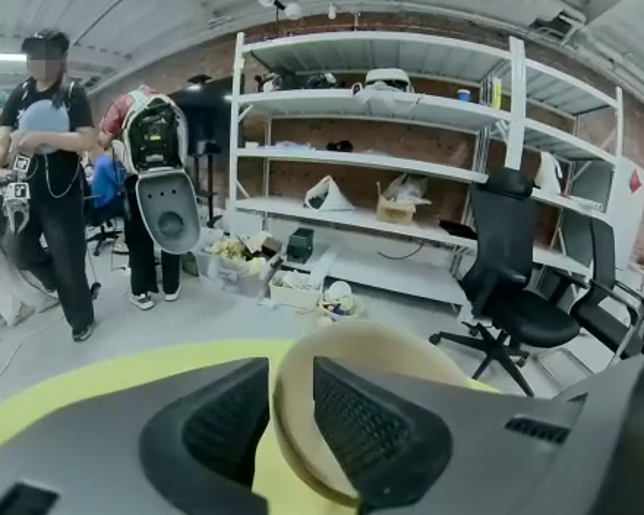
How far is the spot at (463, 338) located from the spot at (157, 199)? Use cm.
200.4 cm
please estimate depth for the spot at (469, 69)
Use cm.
130.6 cm
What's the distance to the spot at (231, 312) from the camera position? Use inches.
55.6 in
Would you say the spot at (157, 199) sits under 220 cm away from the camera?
yep
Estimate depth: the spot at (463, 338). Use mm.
1304 mm
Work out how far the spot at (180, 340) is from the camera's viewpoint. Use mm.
1103 mm
